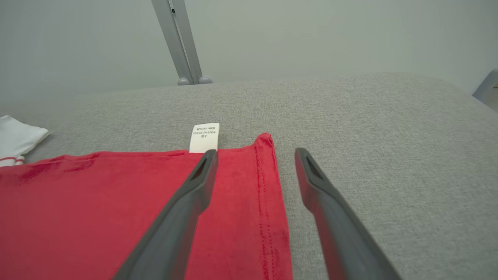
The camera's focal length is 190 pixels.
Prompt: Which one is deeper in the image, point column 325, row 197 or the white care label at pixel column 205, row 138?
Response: the white care label at pixel column 205, row 138

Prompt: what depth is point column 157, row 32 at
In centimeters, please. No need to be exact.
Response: 50 centimeters

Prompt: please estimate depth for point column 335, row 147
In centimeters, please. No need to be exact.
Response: 19 centimeters

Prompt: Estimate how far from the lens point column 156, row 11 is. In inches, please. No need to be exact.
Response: 18 inches

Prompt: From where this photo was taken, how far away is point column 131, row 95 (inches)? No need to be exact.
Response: 12 inches

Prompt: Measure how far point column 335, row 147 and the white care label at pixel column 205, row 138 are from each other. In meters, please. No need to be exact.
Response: 0.13 meters

